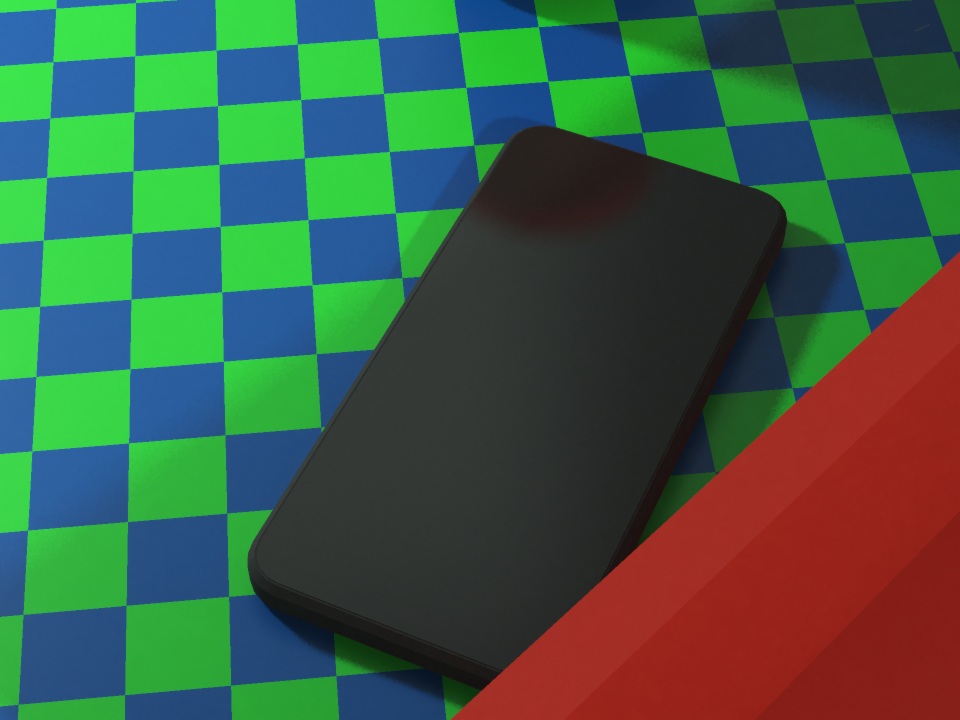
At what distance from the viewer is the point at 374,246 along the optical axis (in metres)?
0.46

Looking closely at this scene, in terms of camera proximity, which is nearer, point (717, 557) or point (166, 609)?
point (717, 557)

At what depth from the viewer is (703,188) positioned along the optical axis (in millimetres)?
456

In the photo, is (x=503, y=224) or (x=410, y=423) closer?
(x=410, y=423)

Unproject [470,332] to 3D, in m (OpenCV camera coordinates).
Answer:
(-0.002, -0.006, 0.429)

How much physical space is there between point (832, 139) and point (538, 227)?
0.262ft

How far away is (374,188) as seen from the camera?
1.535 feet

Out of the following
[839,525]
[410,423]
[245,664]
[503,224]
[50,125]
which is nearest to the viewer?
[839,525]

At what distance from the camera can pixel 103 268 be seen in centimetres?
45.3

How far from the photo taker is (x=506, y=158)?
1.517ft

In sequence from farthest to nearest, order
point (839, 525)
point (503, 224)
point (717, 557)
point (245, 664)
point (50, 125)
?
1. point (50, 125)
2. point (503, 224)
3. point (245, 664)
4. point (839, 525)
5. point (717, 557)

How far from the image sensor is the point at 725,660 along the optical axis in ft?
1.11

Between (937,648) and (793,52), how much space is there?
0.17 m

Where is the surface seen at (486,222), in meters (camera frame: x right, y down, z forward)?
(0.001, -0.031, 0.449)

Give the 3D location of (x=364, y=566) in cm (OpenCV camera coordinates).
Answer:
(-2.3, 4.0, 39.1)

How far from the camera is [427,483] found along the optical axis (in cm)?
40.4

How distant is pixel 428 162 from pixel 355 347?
59mm

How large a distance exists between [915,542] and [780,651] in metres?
0.05

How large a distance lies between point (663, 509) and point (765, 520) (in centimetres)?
9.3

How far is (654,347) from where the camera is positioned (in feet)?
1.40

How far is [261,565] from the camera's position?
0.39 metres

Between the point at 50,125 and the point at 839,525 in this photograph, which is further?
the point at 50,125

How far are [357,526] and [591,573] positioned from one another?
0.155 ft
